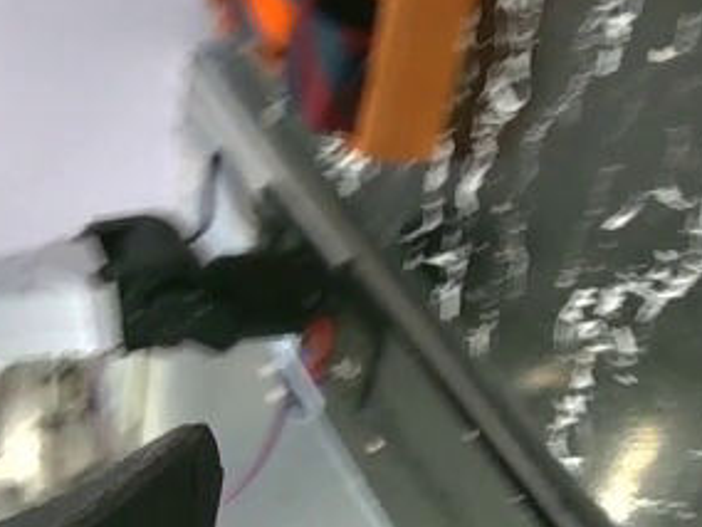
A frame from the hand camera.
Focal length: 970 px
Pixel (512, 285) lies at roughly 49.6 centimeters from the camera.
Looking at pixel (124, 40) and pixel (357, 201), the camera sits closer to pixel (357, 201).
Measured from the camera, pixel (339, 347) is 67.4 centimeters away.
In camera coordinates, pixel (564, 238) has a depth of 45.5 centimeters.
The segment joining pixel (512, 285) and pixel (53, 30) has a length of 52.7 centimeters.
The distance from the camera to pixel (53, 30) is 85.7 centimeters.
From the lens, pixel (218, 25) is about 87.4 centimeters away.
